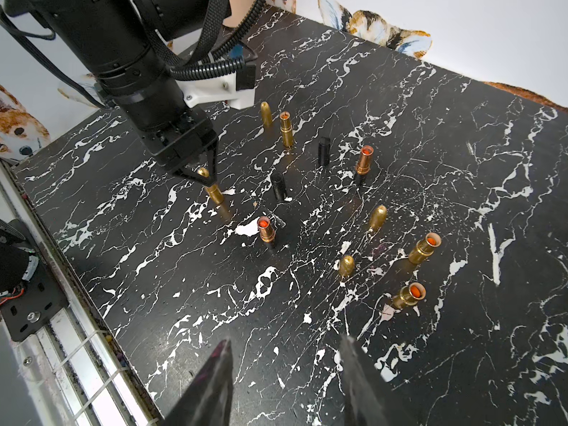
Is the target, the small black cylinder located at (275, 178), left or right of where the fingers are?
Left.
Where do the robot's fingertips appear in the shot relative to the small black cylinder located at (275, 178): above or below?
The robot's fingertips appear below the small black cylinder located at (275, 178) in the shot.
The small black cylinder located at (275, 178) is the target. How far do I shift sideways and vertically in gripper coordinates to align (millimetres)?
The gripper should go 22 millimetres left and 29 millimetres down.
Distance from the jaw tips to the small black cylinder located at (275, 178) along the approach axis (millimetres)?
About 279 millimetres, forward only.
